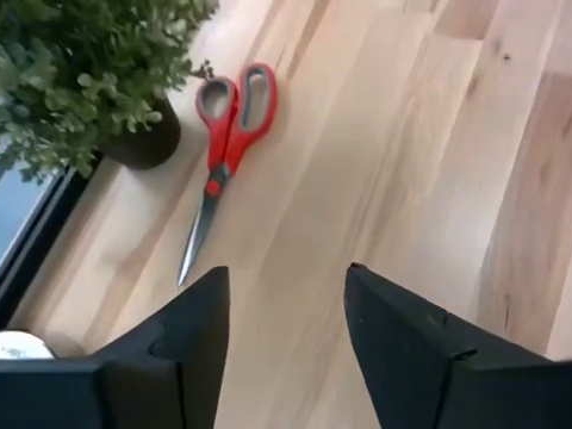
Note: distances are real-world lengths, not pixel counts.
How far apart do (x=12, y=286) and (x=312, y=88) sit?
0.302 m

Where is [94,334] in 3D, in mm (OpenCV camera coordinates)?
(-148, 92, 286)

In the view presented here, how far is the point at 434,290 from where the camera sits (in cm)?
25.4

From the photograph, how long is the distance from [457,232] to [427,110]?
0.097 metres

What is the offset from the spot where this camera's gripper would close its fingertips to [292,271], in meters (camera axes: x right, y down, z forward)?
(0.002, 0.020, 0.165)

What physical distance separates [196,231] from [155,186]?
0.194 ft

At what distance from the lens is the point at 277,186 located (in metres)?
0.299

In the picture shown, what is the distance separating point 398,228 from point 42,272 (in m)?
0.292

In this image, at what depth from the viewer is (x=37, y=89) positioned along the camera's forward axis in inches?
7.29

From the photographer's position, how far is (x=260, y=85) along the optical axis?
335mm

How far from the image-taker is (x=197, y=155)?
0.323m

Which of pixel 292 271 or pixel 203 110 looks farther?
pixel 203 110

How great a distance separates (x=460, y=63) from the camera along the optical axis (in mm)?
306

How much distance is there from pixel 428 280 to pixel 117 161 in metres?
0.271

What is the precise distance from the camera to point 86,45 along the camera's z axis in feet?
0.636

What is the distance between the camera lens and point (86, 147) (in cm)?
20.4

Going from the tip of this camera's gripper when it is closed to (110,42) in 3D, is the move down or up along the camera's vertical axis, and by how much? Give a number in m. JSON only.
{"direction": "up", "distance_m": 0.111}

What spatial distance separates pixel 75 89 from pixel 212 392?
180 millimetres

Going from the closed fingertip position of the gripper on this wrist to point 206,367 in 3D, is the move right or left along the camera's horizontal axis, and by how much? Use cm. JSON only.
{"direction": "left", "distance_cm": 1.7}

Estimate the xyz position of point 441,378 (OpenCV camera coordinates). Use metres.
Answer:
(0.025, 0.026, 0.063)

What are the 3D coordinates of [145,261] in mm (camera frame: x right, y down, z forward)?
(-111, 37, 298)

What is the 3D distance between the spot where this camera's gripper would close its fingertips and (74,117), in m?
0.156

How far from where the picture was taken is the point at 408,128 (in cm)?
29.6

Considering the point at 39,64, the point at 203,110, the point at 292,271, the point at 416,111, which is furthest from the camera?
the point at 203,110

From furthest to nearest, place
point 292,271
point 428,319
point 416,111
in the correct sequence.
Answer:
1. point 416,111
2. point 292,271
3. point 428,319

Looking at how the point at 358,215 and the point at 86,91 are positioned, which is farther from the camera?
the point at 358,215

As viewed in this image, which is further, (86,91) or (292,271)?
(292,271)
